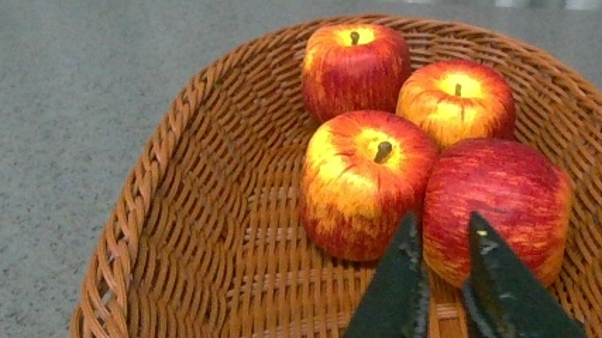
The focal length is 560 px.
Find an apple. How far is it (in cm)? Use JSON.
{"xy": [370, 157], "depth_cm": 26.8}
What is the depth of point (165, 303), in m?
0.21
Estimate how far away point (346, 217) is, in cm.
25.1
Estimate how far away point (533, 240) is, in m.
0.22
